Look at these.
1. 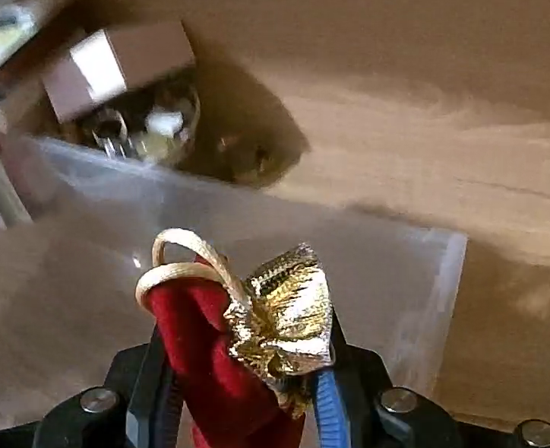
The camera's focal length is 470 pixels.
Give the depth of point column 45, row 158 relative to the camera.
26.4 cm
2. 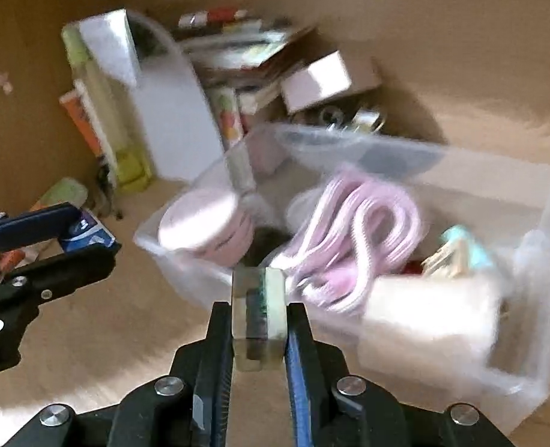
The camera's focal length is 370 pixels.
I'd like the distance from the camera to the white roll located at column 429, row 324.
16.0 cm
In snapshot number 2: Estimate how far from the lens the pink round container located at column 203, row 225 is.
22.5 cm
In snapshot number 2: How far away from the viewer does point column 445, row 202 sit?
27.1 cm
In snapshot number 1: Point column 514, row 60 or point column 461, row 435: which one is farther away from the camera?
point column 514, row 60
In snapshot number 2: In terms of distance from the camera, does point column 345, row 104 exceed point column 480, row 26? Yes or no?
yes
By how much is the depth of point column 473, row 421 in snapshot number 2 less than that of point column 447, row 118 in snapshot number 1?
20.8 cm
